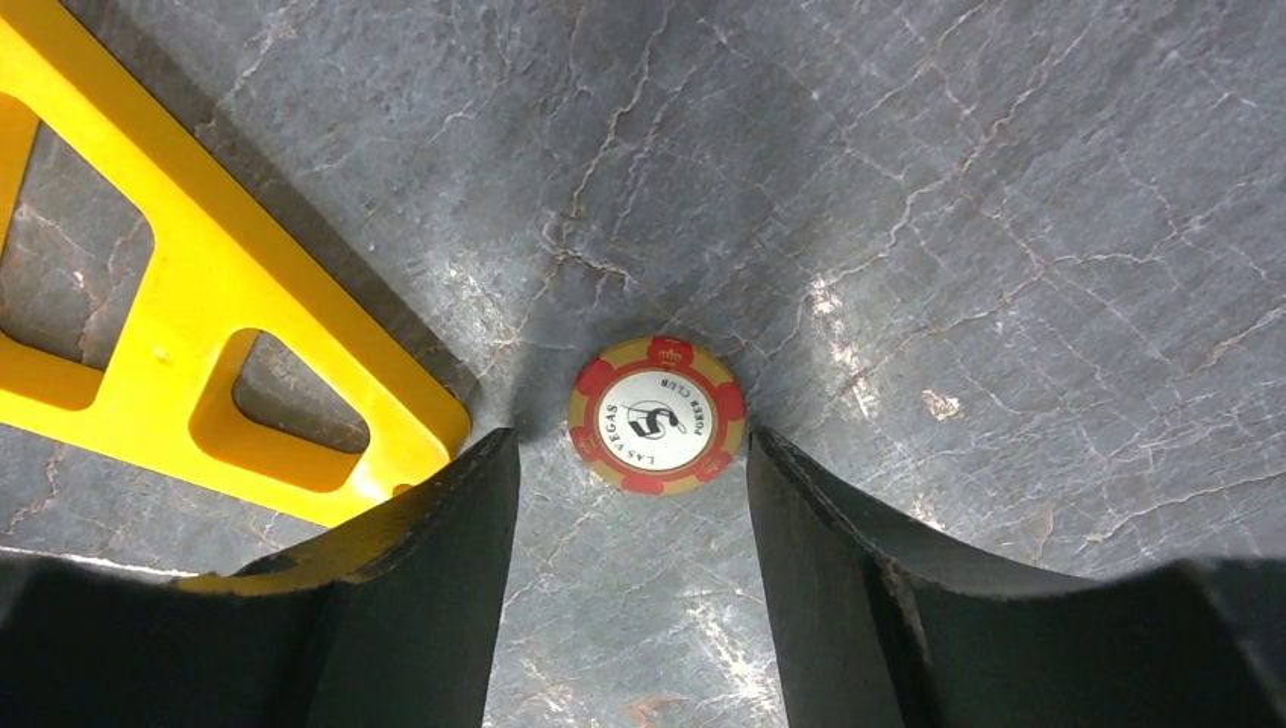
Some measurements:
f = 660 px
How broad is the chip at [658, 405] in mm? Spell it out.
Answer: thirty-nine millimetres
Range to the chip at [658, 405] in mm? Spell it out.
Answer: one hundred forty millimetres
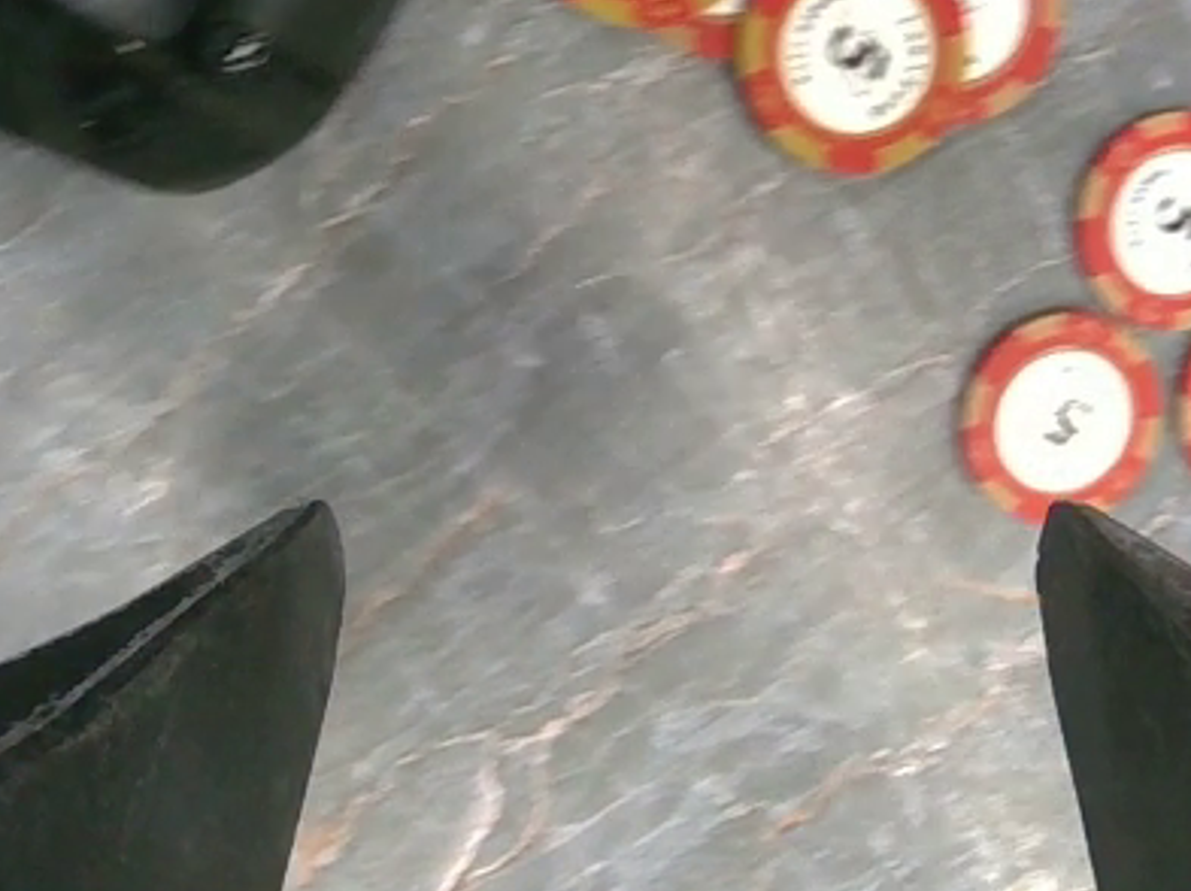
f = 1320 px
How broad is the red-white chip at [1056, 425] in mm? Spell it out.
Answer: thirty-eight millimetres
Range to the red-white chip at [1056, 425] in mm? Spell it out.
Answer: two hundred forty millimetres
